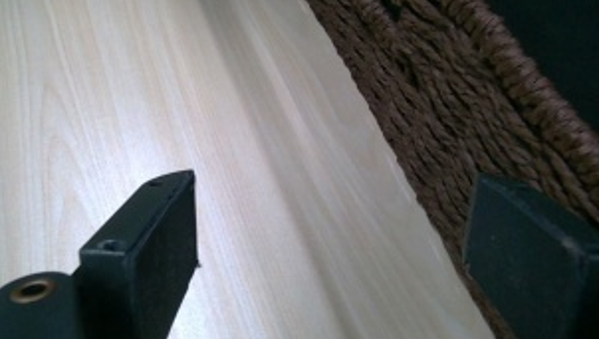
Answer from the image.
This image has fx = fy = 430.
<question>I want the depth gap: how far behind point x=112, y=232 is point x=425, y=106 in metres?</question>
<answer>0.116 metres</answer>
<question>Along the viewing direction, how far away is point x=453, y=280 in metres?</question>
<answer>0.216 metres</answer>
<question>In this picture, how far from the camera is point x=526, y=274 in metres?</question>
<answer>0.079 metres</answer>
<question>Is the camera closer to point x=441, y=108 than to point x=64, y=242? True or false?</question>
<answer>true</answer>
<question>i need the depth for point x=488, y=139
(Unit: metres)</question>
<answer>0.150 metres</answer>
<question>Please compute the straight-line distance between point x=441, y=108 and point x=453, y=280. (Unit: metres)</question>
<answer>0.093 metres</answer>
